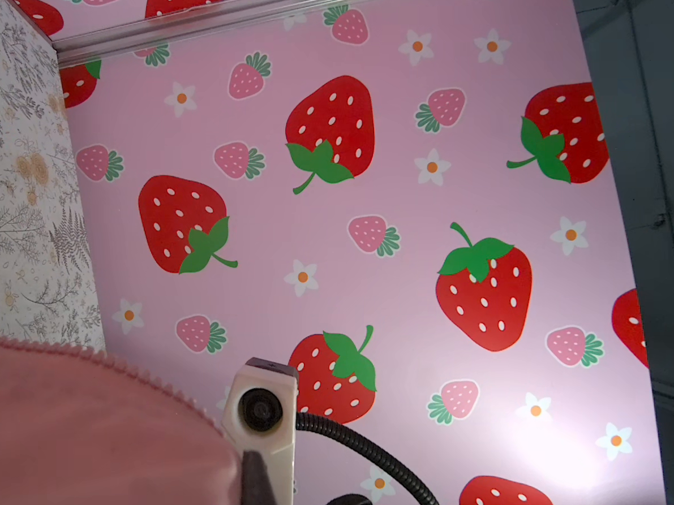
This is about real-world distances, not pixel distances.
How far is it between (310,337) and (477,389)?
312 mm

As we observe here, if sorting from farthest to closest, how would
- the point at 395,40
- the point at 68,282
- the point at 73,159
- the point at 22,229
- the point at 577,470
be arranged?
the point at 577,470, the point at 395,40, the point at 73,159, the point at 68,282, the point at 22,229

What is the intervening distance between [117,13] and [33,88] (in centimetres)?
21.4

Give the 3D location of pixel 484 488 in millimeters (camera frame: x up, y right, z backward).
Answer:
(-402, 253, -781)

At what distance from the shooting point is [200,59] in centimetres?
68.3

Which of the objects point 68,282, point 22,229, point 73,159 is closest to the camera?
point 22,229

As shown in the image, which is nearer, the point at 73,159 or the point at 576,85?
the point at 73,159

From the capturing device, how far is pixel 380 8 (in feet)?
2.48

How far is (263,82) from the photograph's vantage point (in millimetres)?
706

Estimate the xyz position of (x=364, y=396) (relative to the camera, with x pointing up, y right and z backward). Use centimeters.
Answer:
(-24.9, 4.1, -73.4)

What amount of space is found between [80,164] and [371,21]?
607 millimetres

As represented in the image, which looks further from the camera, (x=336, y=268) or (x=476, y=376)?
(x=476, y=376)

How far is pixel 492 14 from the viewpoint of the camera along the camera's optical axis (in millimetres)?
797

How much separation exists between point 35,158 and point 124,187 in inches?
7.78

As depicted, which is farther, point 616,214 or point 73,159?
point 616,214

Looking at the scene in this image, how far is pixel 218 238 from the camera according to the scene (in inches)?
26.87

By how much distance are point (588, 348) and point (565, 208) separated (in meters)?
0.24

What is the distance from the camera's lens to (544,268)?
79.7 cm

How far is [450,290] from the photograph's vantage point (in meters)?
0.77

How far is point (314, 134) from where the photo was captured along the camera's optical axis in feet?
2.37

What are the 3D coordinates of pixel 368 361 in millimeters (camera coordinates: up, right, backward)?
(-189, 48, -736)

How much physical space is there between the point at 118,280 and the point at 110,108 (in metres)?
0.31

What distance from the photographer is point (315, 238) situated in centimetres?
71.9
